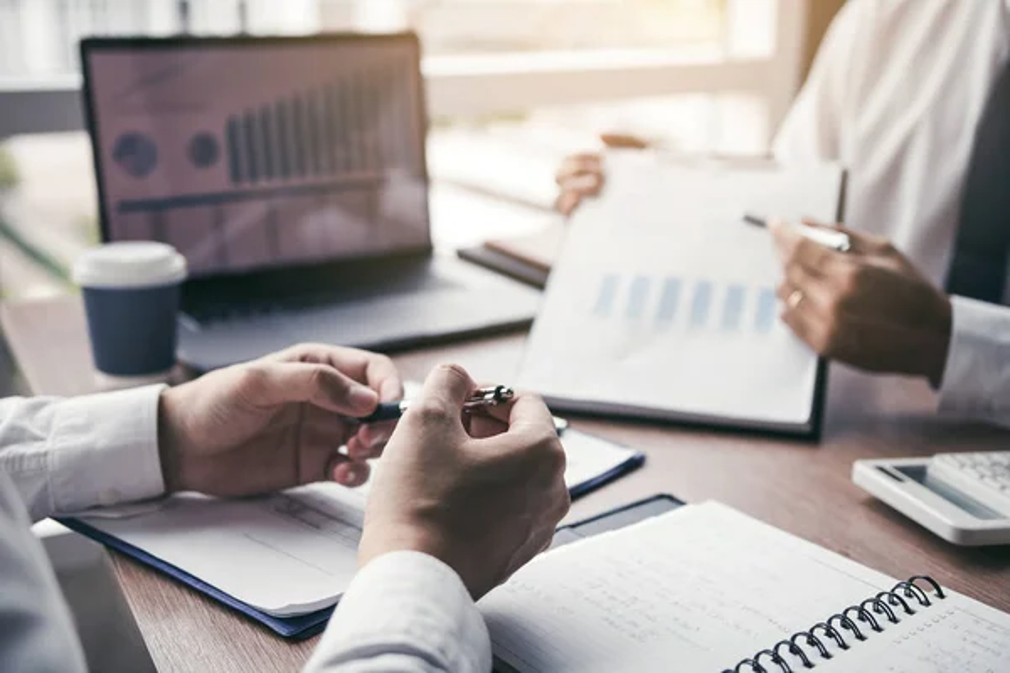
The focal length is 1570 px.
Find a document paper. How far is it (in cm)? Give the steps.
Pixel: (285, 532)
Endpoints: (78, 517), (633, 451)
Apparent size = √((633 − 78)² + (517 − 451)²) = 559 px
True size ≈ 29.6 cm
Depth = focal length × true size / apparent size = 1570 × 29.6 / 559 = 83.1 cm
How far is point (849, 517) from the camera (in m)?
0.864
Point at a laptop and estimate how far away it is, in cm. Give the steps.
Pixel: (283, 192)
Endpoints: (81, 54), (519, 327)
Apparent size = √((519 − 81)² + (327 − 54)²) = 516 px
True size ≈ 40.3 cm
Depth = focal length × true size / apparent size = 1570 × 40.3 / 516 = 122.6 cm
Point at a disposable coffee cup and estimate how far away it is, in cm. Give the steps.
Pixel: (132, 308)
Endpoints: (130, 243), (133, 384)
Apparent size = √((133 − 130)² + (384 − 243)²) = 141 px
True size ≈ 9.2 cm
Depth = focal length × true size / apparent size = 1570 × 9.2 / 141 = 102.4 cm
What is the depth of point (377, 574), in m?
0.701
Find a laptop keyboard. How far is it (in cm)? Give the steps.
Pixel: (315, 300)
Endpoints: (187, 313), (453, 283)
Apparent size = √((453 − 187)² + (313 − 283)²) = 268 px
True size ≈ 20.6 cm
Depth = focal length × true size / apparent size = 1570 × 20.6 / 268 = 120.7 cm
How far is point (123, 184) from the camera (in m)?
1.171
